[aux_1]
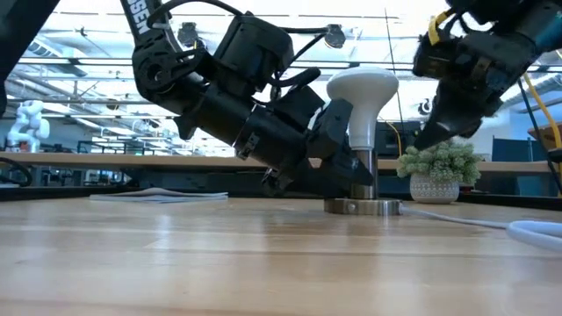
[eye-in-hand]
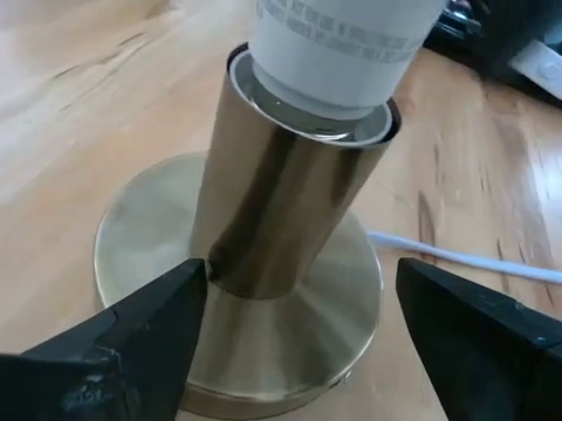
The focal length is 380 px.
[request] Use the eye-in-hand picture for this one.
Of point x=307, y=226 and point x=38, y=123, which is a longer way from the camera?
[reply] point x=38, y=123
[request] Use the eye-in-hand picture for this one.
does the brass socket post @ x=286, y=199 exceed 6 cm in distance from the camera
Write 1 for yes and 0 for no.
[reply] 1
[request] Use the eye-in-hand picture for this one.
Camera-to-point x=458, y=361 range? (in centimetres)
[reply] 7.9
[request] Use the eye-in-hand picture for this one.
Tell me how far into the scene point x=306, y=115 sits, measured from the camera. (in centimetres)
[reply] 8.3
